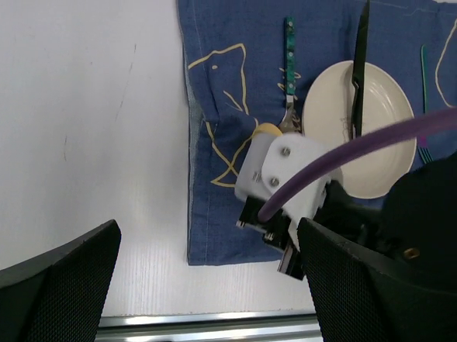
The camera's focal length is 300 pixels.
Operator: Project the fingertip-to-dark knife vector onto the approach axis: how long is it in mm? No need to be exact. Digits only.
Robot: 345
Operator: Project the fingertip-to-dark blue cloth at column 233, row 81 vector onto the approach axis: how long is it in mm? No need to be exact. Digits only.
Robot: 276
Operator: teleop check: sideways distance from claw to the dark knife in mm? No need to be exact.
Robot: right 218
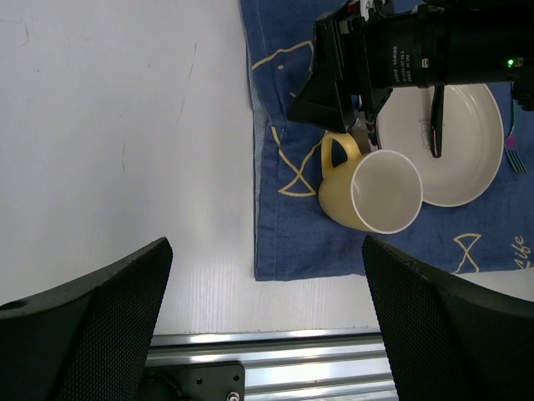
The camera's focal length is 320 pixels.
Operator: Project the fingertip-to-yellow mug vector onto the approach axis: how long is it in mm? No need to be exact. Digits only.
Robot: 157
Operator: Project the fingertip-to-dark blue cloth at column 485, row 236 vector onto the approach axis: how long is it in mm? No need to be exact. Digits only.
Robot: 167
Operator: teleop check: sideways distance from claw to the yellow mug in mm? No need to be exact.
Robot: right 118
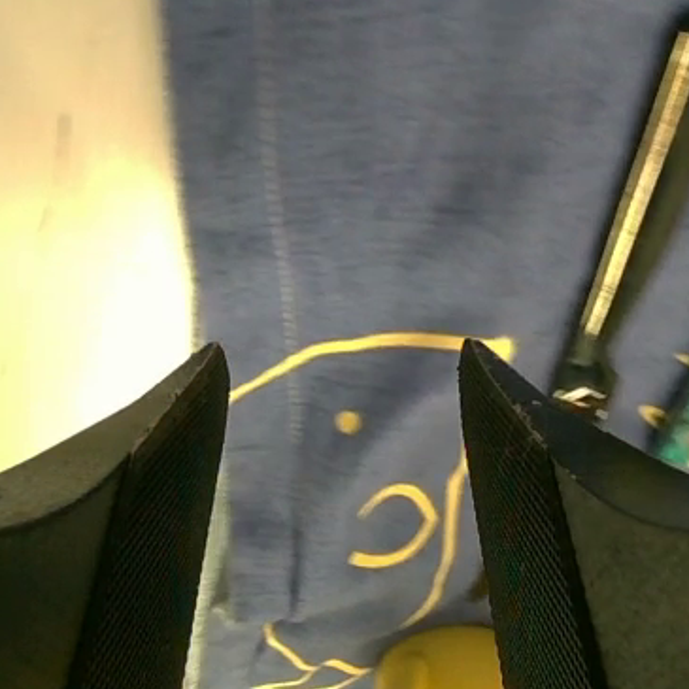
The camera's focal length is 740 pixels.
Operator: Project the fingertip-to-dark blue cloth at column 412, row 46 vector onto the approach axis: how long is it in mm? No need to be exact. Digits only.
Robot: 50
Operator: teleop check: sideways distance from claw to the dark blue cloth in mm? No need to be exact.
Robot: right 15
